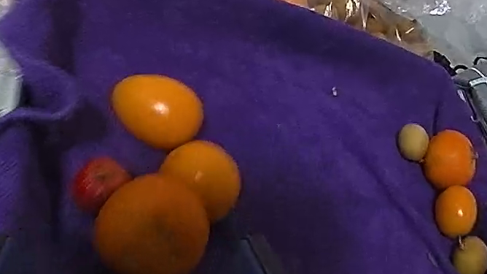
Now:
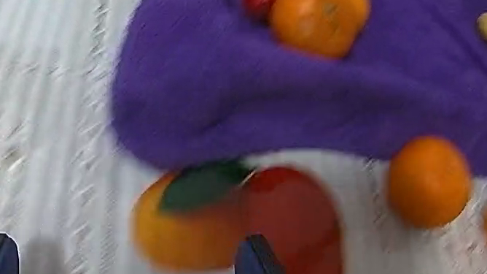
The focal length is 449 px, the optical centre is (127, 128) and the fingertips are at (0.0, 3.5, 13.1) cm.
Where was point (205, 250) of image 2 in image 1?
out of view
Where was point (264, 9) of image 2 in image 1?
[93, 207]
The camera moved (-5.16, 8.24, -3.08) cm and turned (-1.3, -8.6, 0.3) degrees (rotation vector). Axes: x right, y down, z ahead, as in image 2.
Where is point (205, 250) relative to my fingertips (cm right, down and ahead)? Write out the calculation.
Same point in image 1: out of view, so can't triangulate
Depth by eye ≈ 14.3 cm
Right of the camera ≈ 2.6 cm
Down from the camera ≈ 4.0 cm
Offset = (right, down, depth) - fingertips = (2.6, 4.0, 14.3) - (0.0, 3.5, 13.1) = (2.6, 0.5, 1.2) cm
Would closing now pinch that exact spot? maybe
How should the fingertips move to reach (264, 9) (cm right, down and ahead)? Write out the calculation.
Same point in image 1: (93, 207)
Lens distortion: large, but it has little effect on this depth
With the camera's turn undone = (93, 207) rotated by (1.3, 8.6, -0.3) degrees = (161, 197)
Parallax in y = 197 - 9 = 188 px
Pixels from centre = 197 - 128 = 69 px
Depth = (focal length * move down - pixels from centre * move ahead) / parallax = (449 * 8.24 - 69 * (-3.08)) / 188 = (3699.76 - (-212.52)) / 188 = 3912.28 / 188 = 20.8 cm
Right of the camera ≈ 6.7 cm
Down from the camera ≈ -5.8 cm
Offset = (right, down, depth) - fingertips = (6.7, -5.8, 20.8) - (0.0, 3.5, 13.1) = (6.7, -9.3, 7.7) cm
Would closing now pinch that exact spot? no
